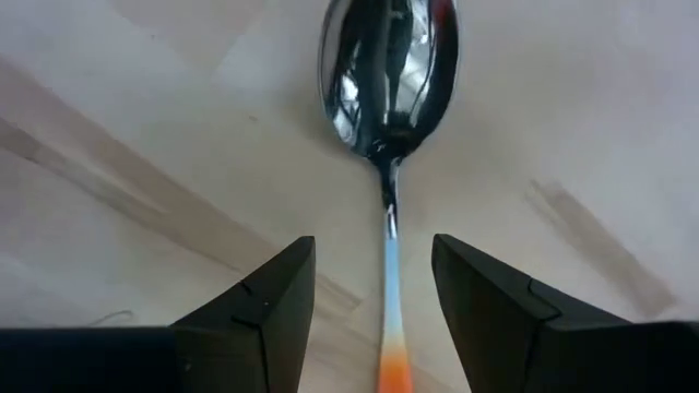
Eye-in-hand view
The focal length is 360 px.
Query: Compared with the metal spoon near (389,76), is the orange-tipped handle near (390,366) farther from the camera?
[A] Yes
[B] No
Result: A
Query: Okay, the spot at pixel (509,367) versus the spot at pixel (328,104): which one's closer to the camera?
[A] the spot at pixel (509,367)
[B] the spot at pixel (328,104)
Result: A
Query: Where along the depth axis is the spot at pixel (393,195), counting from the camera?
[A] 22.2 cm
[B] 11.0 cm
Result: B
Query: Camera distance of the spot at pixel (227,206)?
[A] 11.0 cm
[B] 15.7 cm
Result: A
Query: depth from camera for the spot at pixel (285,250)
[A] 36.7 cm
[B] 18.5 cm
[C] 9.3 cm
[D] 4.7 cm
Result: C
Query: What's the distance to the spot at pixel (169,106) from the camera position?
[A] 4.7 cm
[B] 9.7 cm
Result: B
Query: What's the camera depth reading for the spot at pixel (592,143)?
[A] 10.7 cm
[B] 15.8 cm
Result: A
